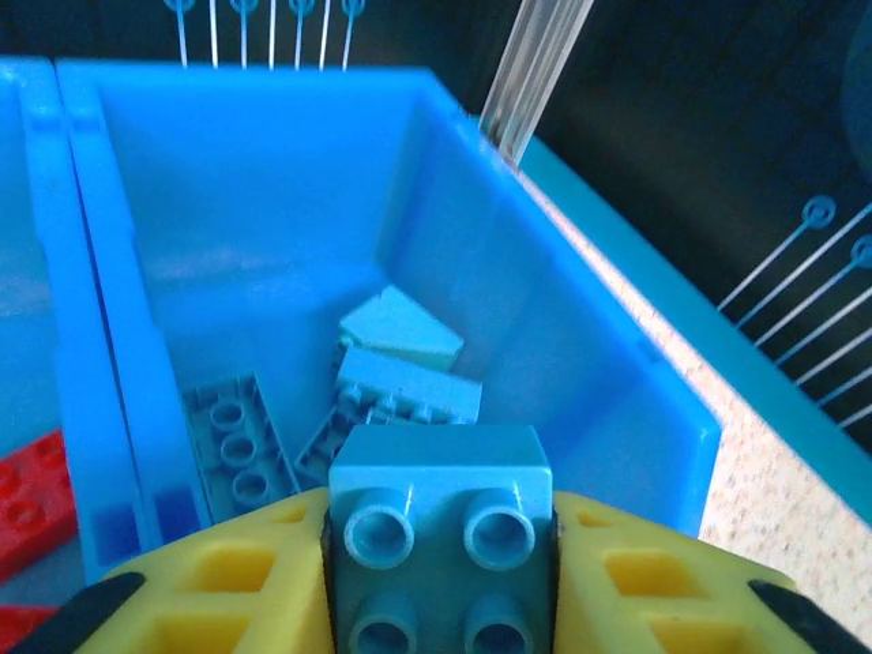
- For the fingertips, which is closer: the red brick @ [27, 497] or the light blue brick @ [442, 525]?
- The light blue brick.
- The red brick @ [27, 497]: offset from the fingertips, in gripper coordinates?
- Left by 0.139 m, down by 0.058 m, forward by 0.061 m.
